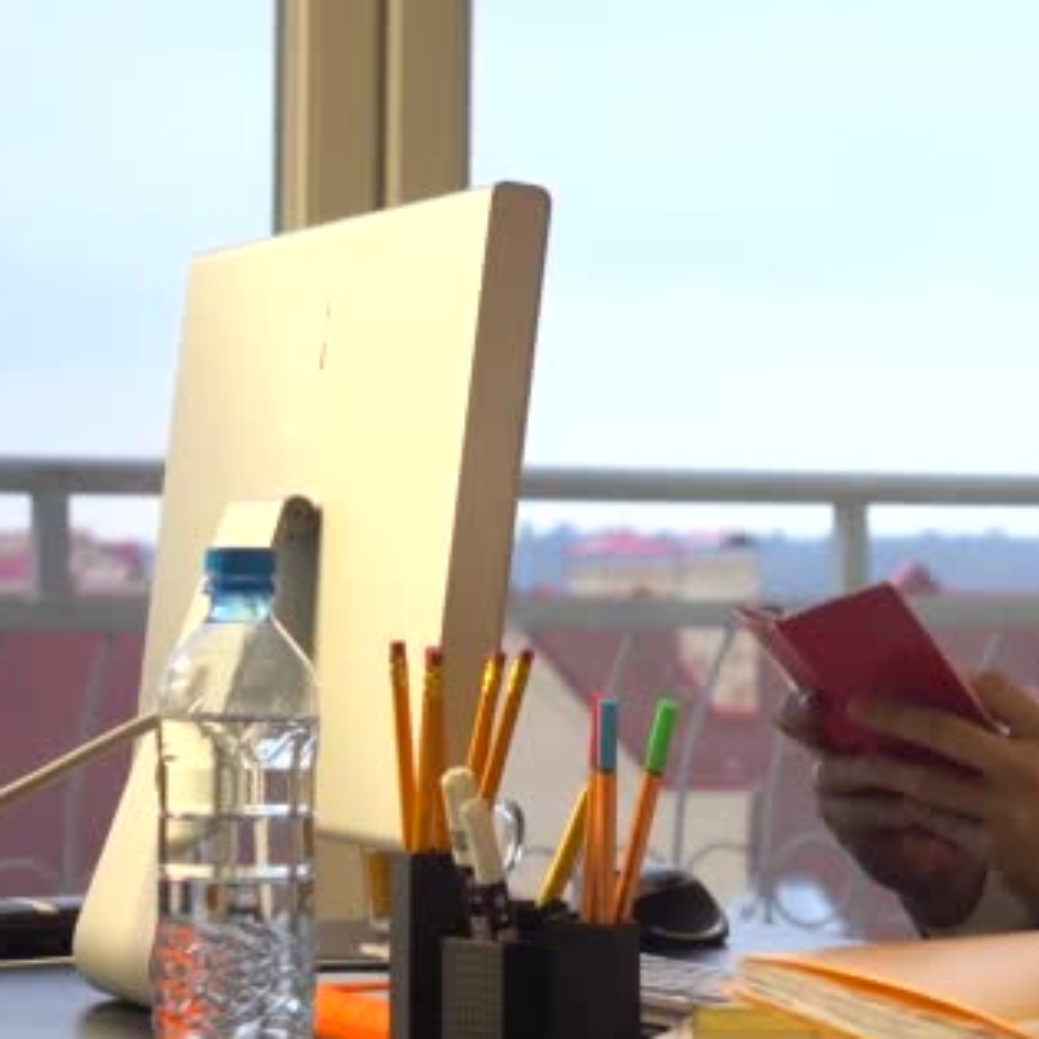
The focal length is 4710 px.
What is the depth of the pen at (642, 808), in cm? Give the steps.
Edge pixels: (668, 697), (621, 921)
Real size across the line of sight ~ 9.7 cm
Size in pixels = sqrt((668 - 621)**2 + (921 - 697)**2) = 229 px
Distance from the camera = focal length * real size / size in pixels = 4710 * 9.7 / 229 = 199.5 cm
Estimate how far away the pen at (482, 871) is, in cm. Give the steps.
Edge pixels: (482, 799), (494, 939)
Real size across the line of sight ~ 5.9 cm
Size in pixels = sqrt((494 - 482)**2 + (939 - 799)**2) = 141 px
Distance from the camera = focal length * real size / size in pixels = 4710 * 5.9 / 141 = 197.1 cm
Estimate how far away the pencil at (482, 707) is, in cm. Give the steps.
Edge pixels: (497, 650), (473, 774)
Real size across the line of sight ~ 5.4 cm
Size in pixels = sqrt((497 - 473)**2 + (774 - 650)**2) = 126 px
Distance from the camera = focal length * real size / size in pixels = 4710 * 5.4 / 126 = 201.9 cm
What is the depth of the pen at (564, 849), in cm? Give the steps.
Edge pixels: (589, 788), (540, 907)
Real size across the line of sight ~ 5.5 cm
Size in pixels = sqrt((589 - 540)**2 + (907 - 788)**2) = 129 px
Distance from the camera = focal length * real size / size in pixels = 4710 * 5.5 / 129 = 200.8 cm
